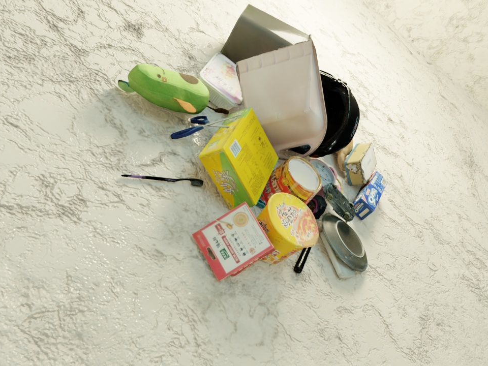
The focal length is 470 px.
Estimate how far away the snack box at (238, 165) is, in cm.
108.8
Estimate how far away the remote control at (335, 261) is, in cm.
118.8
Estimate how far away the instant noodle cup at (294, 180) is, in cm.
116.5
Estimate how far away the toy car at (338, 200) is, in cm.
124.5
